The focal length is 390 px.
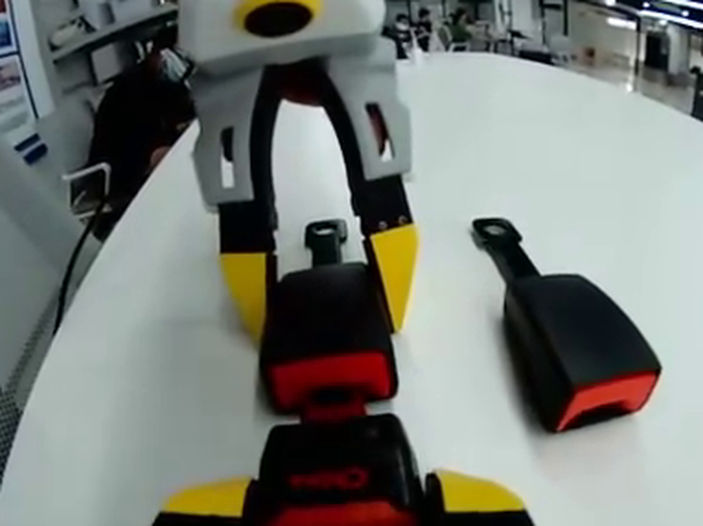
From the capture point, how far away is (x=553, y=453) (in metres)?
0.118

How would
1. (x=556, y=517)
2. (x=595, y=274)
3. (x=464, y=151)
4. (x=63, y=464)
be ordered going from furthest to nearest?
(x=464, y=151) → (x=595, y=274) → (x=63, y=464) → (x=556, y=517)

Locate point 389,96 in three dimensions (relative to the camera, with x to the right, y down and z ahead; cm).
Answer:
(1.7, -7.3, 15.9)

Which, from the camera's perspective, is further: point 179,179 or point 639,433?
point 179,179

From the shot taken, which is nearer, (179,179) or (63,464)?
(63,464)

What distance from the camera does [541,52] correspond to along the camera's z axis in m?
4.483

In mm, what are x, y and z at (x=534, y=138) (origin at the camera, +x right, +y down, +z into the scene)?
(215, -150, 406)

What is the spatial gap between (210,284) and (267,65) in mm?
135

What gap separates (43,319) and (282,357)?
0.868 ft

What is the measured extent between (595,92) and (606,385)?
92.3 centimetres

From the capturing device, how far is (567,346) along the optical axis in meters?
0.123

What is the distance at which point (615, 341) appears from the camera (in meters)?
0.121

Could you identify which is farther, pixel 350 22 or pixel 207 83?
pixel 207 83

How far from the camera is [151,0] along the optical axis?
167.3 centimetres

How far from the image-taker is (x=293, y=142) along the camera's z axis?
0.452 meters

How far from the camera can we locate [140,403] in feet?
0.504

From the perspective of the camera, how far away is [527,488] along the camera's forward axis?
108mm

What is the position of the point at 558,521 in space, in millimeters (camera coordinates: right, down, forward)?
(72, 84, 95)

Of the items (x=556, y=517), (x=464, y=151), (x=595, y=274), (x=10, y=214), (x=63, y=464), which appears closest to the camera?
(x=556, y=517)

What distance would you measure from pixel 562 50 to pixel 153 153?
607.2 cm

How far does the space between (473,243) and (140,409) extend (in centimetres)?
20.8

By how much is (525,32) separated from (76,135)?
238.10 inches

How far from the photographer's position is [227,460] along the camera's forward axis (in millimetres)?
129
